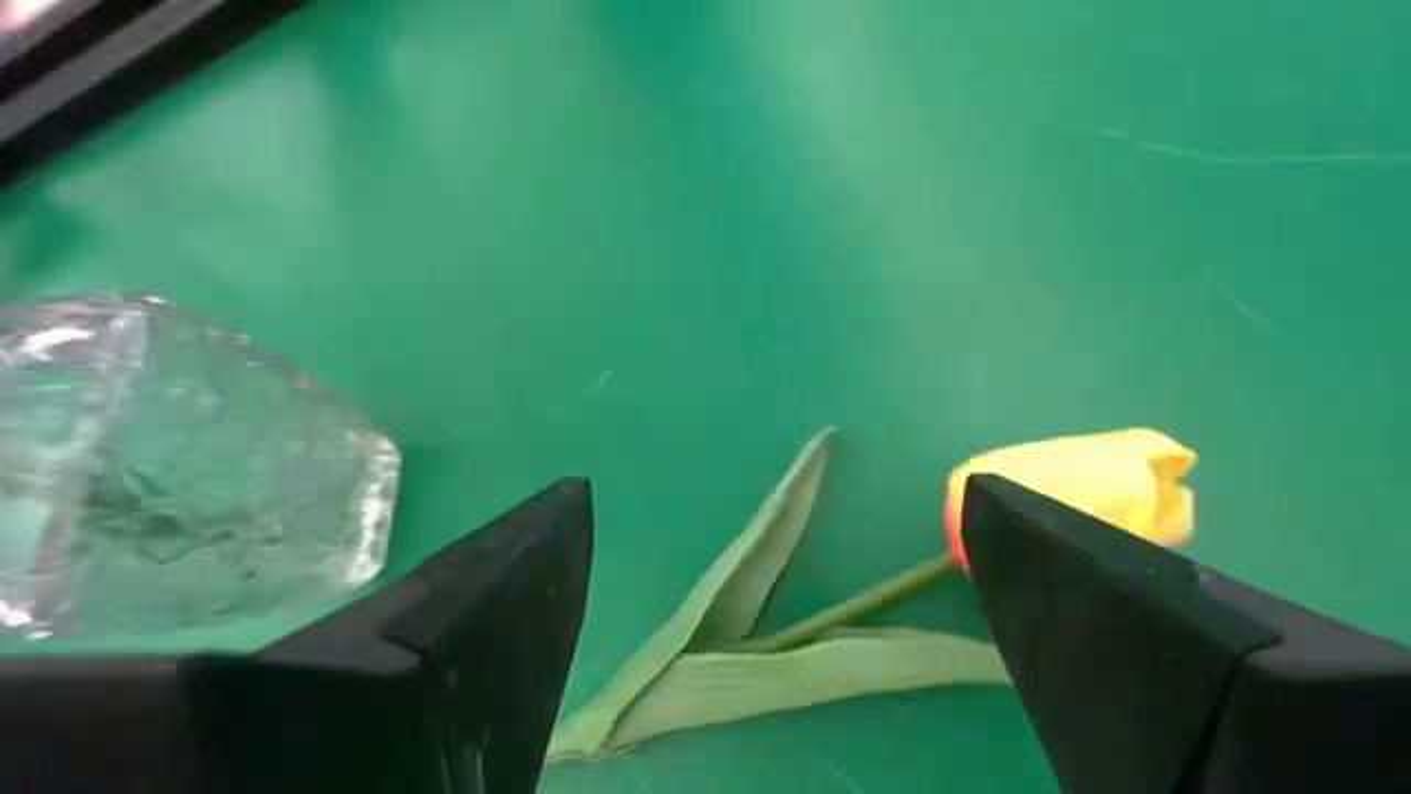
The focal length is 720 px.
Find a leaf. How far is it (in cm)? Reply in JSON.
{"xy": [717, 614], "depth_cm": 17.6}
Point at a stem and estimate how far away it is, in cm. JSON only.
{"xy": [885, 594], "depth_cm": 16.8}
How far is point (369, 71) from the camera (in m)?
0.30
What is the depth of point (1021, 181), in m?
0.19
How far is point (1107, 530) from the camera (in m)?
0.08
